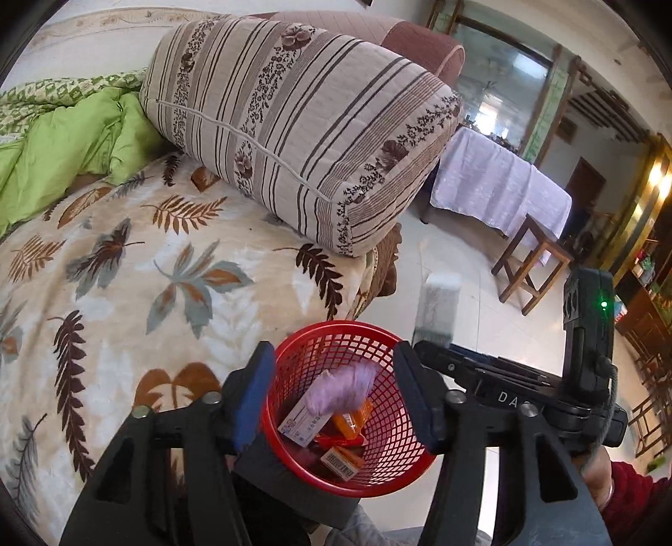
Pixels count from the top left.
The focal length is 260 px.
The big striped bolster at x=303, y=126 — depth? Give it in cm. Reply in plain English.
The distance between the camera and the big striped bolster at x=303, y=126 comes out to 32.9 centimeters.

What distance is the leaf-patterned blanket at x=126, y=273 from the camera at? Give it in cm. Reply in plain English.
The camera sees the leaf-patterned blanket at x=126, y=273 at a depth of 27.7 centimeters.

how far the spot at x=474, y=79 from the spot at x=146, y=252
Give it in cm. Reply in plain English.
The distance separating the spot at x=474, y=79 and the spot at x=146, y=252 is roughly 387.2 centimeters.

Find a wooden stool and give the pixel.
x=533, y=261

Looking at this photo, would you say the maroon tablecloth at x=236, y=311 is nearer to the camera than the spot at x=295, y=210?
The camera can't see the maroon tablecloth from here.

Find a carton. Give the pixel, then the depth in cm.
x=437, y=311, 17.7 centimeters

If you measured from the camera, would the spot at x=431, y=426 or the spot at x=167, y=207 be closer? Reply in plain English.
Of the spot at x=431, y=426 and the spot at x=167, y=207, the shallower in depth is the spot at x=431, y=426.

